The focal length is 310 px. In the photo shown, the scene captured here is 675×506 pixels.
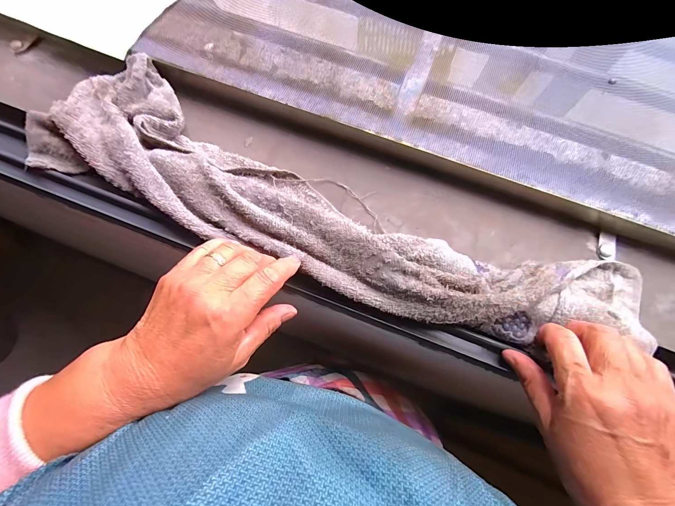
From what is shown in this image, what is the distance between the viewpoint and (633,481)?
17.7 centimetres

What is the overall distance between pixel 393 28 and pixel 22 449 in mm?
508

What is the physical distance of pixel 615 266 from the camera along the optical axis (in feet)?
1.007

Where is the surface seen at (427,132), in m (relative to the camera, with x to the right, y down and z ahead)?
(0.095, -0.126, 0.328)

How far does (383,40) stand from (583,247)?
32.3cm

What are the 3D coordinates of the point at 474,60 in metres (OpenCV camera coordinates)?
(0.160, -0.225, 0.366)

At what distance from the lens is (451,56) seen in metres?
0.365

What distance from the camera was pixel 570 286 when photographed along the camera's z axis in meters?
0.275

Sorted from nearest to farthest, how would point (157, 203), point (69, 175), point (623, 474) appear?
point (623, 474), point (157, 203), point (69, 175)

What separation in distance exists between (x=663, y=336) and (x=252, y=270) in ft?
1.228

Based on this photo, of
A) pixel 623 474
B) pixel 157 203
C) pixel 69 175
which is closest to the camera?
pixel 623 474

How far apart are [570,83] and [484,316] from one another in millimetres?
311

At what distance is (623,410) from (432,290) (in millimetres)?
130

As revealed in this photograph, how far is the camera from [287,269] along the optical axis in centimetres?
23.7

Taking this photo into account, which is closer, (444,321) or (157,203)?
(444,321)

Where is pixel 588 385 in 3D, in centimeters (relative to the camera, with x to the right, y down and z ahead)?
(16.0, 8.5, 19.8)

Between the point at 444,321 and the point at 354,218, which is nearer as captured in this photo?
the point at 444,321

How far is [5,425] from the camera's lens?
7.27 inches

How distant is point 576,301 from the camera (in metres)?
0.262

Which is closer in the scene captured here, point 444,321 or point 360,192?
point 444,321

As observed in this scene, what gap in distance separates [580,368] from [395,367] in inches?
17.54

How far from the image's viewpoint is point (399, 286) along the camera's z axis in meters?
0.251

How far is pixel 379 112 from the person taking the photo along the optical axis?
1.100ft
